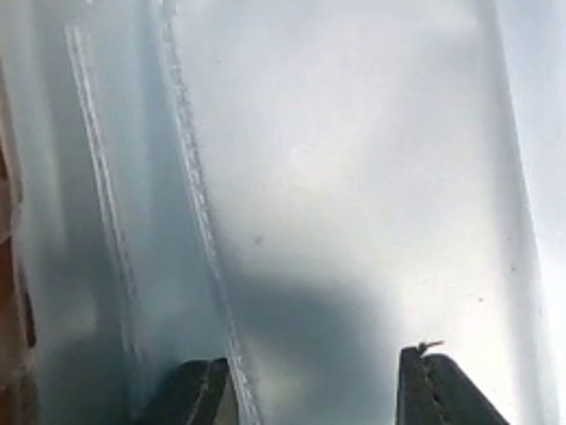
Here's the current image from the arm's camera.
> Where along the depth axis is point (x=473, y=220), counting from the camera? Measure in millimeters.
113
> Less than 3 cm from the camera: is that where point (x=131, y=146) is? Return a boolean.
False
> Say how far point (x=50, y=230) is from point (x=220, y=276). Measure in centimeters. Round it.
2
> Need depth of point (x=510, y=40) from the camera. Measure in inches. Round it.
4
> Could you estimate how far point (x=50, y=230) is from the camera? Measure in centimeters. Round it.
8
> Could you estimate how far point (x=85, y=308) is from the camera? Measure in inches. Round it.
3
